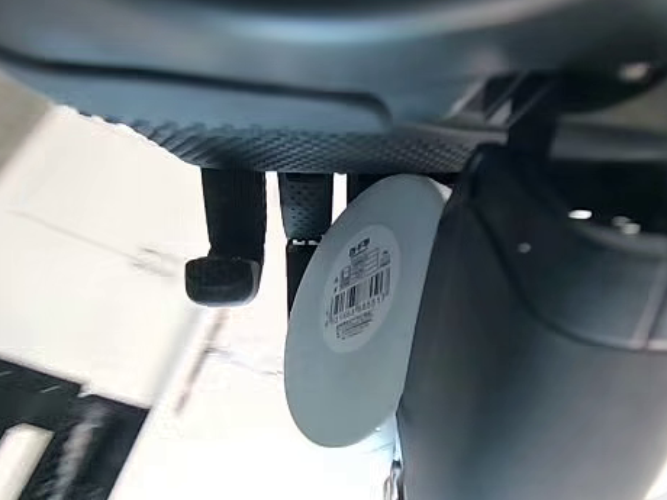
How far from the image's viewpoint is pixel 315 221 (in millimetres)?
151

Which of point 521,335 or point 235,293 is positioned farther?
point 235,293

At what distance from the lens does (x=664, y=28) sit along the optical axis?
0.043 m

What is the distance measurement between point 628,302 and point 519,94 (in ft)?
0.084

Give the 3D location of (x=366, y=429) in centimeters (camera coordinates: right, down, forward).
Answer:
(0.6, 3.2, 7.4)

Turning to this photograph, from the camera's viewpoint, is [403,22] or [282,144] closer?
[403,22]

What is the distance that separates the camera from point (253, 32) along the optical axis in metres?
0.045

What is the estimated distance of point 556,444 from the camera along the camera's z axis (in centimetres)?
4.5

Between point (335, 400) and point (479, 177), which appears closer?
point (479, 177)

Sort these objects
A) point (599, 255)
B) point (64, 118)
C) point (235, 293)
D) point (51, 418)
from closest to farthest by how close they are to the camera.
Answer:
point (599, 255), point (235, 293), point (51, 418), point (64, 118)

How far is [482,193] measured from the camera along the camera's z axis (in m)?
0.052

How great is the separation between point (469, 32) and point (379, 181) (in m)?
0.059

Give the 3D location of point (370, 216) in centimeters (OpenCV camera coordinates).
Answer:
(0.9, -0.8, 10.1)

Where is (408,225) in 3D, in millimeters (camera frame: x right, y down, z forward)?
(16, -5, 89)

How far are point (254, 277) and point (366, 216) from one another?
0.181 ft

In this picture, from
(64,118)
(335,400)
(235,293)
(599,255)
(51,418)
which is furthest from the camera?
(64,118)

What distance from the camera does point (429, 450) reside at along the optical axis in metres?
0.057

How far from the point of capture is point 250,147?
9.5cm

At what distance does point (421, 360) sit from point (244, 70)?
1.74 inches

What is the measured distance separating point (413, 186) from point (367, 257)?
0.018 m

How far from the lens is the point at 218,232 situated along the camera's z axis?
143 mm

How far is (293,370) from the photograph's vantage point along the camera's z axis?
10.9cm

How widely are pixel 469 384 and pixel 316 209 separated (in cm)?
10.4
